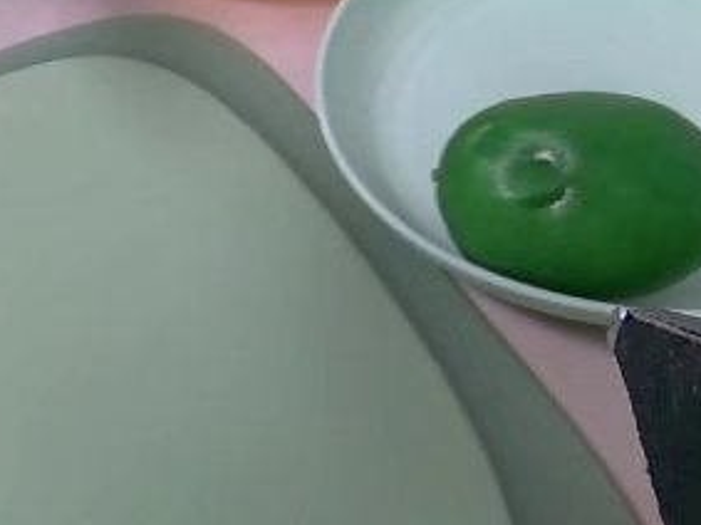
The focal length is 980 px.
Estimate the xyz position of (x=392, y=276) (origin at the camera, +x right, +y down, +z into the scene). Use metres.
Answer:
(0.011, 0.004, 0.267)

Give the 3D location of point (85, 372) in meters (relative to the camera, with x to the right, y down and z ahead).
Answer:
(-0.072, 0.030, 0.257)

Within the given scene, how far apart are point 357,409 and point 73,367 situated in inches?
3.12

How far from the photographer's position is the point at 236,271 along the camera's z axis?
27.2cm

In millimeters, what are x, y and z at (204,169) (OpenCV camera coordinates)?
(-45, -28, 297)

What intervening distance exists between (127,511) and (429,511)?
0.07 meters

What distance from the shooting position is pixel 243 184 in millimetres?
292

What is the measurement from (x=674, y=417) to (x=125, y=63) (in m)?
0.27

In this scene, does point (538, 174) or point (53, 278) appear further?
point (53, 278)

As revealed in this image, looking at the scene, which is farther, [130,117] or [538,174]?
[130,117]

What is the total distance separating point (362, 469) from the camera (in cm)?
23.1

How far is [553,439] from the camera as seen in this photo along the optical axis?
0.770ft

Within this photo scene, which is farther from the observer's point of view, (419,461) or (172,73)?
(172,73)

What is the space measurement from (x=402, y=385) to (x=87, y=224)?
0.11 meters

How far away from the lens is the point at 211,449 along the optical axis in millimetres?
239

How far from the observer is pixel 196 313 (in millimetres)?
265

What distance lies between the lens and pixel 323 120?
10.71 inches

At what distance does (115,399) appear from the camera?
0.25 m

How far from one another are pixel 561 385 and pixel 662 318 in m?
0.15

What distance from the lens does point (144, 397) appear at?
251mm

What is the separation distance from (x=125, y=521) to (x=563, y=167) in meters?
0.13
